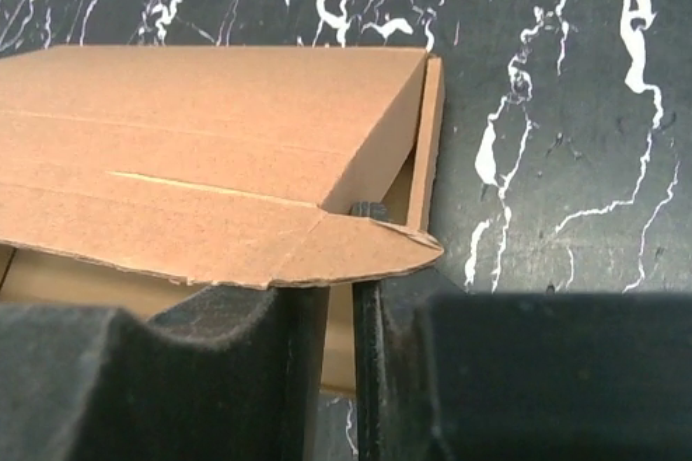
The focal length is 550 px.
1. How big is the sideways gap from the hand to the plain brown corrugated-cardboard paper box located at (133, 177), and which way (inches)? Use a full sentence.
To be in line with the plain brown corrugated-cardboard paper box located at (133, 177), the fingertips should slide 1.8 in left.
